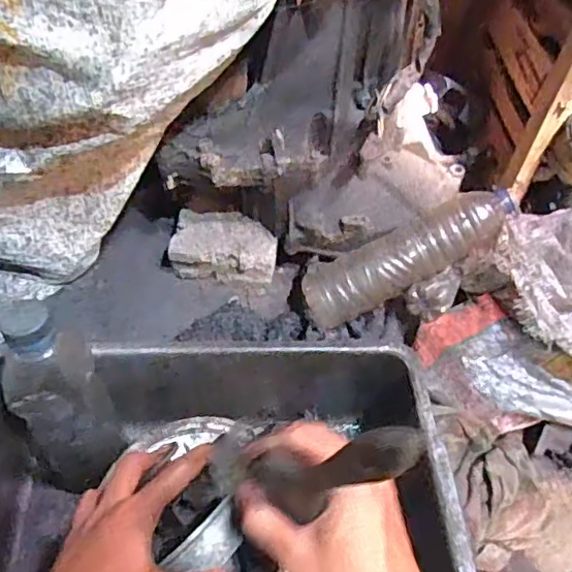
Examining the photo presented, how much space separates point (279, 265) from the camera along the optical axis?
0.963 m

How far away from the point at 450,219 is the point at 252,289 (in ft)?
1.062

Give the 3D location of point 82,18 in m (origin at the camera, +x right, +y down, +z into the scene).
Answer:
(-0.177, -0.233, 0.519)

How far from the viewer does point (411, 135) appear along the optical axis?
2.922ft

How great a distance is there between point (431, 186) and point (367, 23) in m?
0.285

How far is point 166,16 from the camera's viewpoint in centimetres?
55.1

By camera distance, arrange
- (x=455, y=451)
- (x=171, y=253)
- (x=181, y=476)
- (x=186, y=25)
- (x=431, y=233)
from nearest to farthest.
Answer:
(x=181, y=476) < (x=186, y=25) < (x=455, y=451) < (x=431, y=233) < (x=171, y=253)

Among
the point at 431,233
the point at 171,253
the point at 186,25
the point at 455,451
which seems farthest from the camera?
the point at 171,253

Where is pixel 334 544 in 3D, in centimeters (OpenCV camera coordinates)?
(2.5, 13.7, 31.5)

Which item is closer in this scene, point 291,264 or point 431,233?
point 431,233

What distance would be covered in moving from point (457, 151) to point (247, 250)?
385 millimetres

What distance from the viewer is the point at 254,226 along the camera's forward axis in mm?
938

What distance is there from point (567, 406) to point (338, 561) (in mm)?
547

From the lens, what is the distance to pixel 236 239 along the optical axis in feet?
3.036

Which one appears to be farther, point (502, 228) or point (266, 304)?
point (266, 304)

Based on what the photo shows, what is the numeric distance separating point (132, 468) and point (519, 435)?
1.955 ft

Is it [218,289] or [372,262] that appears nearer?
[372,262]

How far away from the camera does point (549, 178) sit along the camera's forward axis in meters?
0.853

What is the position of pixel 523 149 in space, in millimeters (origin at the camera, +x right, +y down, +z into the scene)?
(335, -192, 839)

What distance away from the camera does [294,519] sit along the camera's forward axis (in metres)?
0.336

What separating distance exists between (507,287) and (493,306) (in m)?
0.034

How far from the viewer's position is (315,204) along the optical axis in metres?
0.862

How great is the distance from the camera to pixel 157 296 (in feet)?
3.081
